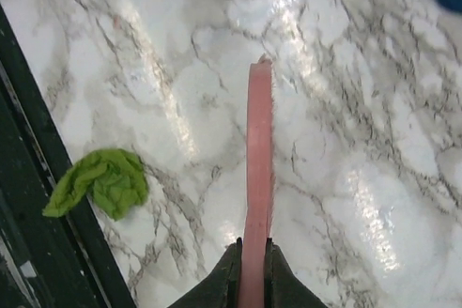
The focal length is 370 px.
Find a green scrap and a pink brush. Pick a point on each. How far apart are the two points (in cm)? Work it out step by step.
Green scrap: at (111, 174), depth ≈ 32.2 cm
Pink brush: at (259, 146), depth ≈ 15.3 cm
Gap across the image ≈ 13.5 cm
Depth gap = 32.2 − 15.3 = 16.9 cm
Distance = √(gap across the image² + depth gap²) = √(13.5² + 16.9²) = 21.6 cm
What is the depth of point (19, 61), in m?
0.331
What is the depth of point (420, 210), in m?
0.317
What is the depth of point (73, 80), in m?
0.327
